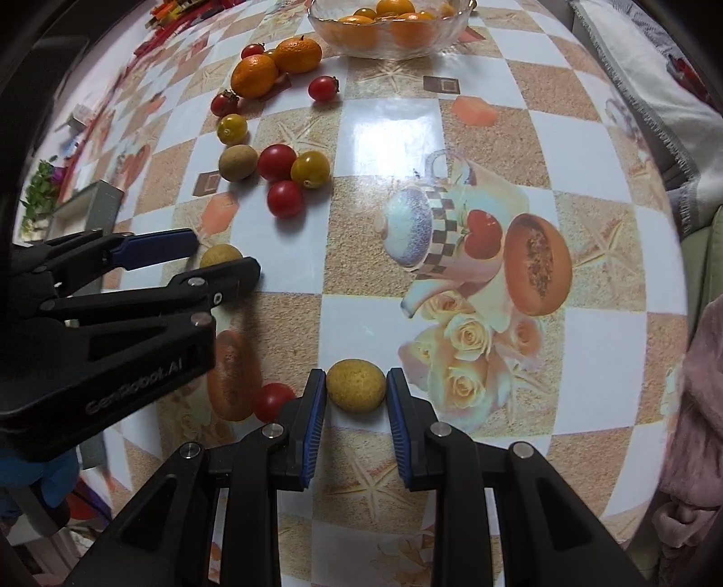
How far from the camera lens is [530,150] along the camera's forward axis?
0.399 ft

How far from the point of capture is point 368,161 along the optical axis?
14.1 centimetres

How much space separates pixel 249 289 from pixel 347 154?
95 mm

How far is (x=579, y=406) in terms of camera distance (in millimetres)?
104

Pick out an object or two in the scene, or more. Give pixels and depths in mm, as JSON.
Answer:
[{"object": "longan", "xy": [356, 384], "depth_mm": 110}]

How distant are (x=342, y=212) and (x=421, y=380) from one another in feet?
0.309

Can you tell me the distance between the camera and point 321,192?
14.5 cm

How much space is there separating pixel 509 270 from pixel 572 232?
1.92 inches

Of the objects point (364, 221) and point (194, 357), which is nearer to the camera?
point (194, 357)

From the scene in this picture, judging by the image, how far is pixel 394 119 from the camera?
14.1 centimetres

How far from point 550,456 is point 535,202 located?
137 millimetres

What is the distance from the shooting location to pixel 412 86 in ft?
0.464

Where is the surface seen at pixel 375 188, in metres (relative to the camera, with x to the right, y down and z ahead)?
(0.011, -0.064, 0.139)

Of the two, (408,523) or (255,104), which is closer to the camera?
(408,523)

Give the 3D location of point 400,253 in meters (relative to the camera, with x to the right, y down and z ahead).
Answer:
(0.022, -0.027, 0.133)

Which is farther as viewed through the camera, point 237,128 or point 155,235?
point 237,128

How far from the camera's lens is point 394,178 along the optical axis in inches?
5.41

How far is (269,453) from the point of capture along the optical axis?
0.068 m
